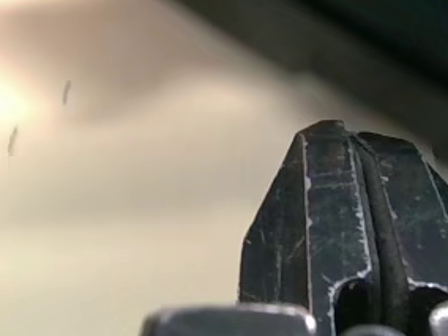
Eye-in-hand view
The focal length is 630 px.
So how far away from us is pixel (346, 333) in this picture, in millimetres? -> 56mm.
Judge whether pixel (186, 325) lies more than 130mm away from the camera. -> Nope.
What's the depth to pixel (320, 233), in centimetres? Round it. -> 7cm.
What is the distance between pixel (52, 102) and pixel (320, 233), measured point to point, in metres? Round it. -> 0.07m.
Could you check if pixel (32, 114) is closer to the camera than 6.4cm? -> Nope.
